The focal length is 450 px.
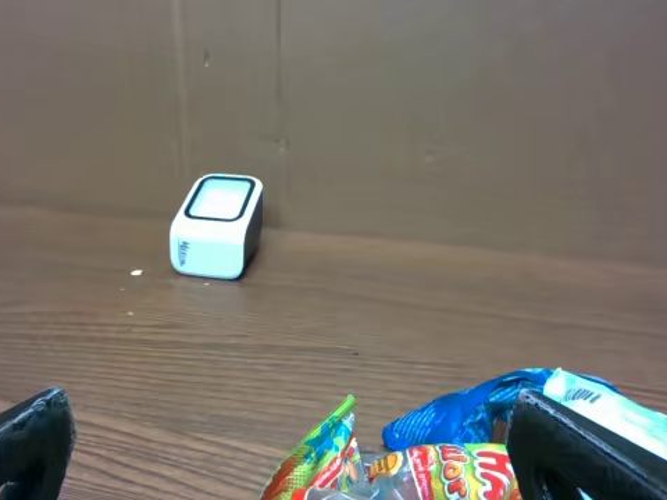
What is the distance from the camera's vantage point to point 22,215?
2.153 ft

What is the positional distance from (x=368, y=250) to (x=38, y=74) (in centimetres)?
53.8

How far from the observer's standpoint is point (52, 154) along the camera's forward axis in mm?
656

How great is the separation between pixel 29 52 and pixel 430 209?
0.604m

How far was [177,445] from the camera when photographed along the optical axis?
0.984 feet

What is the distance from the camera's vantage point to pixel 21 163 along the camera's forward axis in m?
0.670

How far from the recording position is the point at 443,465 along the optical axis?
0.253m

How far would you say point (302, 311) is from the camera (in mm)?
456

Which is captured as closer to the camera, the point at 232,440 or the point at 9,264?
the point at 232,440

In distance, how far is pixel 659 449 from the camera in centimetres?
24.8

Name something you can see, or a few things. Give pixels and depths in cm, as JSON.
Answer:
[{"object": "colourful snack bag", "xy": [438, 474], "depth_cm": 25.1}]

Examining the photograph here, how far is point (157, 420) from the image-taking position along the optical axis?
0.317 m

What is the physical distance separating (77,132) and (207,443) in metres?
0.543

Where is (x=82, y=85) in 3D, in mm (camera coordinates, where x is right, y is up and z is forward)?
(-358, 235, 606)

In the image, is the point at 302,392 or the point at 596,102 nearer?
the point at 302,392

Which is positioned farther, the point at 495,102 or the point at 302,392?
the point at 495,102

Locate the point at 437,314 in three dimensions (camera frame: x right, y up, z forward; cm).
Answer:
(10.2, -6.5, 46.4)

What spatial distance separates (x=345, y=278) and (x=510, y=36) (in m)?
0.326
